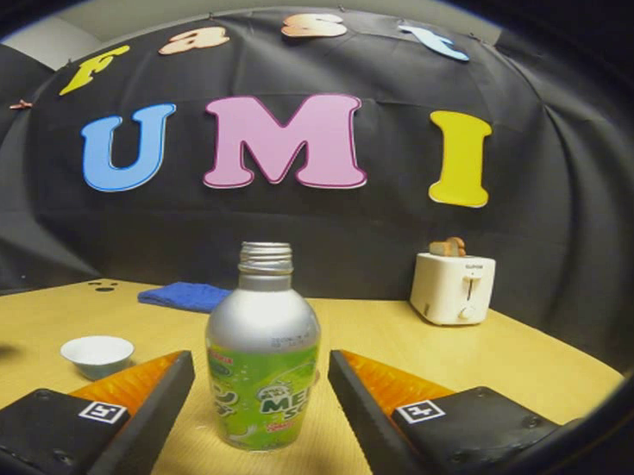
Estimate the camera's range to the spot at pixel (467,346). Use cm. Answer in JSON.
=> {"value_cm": 34.1}
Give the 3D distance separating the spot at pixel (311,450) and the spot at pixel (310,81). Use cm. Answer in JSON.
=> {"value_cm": 71.9}
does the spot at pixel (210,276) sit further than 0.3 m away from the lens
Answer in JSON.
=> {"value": true}
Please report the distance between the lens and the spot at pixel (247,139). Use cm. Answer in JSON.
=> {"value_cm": 51.9}
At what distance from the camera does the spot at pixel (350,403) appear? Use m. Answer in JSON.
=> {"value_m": 0.094}
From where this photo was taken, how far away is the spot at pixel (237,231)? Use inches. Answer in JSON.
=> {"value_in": 22.0}
